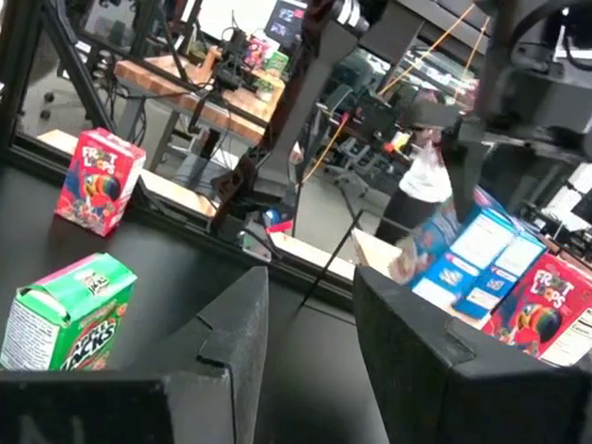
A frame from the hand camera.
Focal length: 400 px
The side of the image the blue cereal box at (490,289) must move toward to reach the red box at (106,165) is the left.
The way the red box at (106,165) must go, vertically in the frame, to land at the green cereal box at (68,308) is down.
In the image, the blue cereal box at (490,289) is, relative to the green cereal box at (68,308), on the right.
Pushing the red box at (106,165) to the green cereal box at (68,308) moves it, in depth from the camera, closer
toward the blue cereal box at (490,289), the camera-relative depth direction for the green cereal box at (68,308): farther
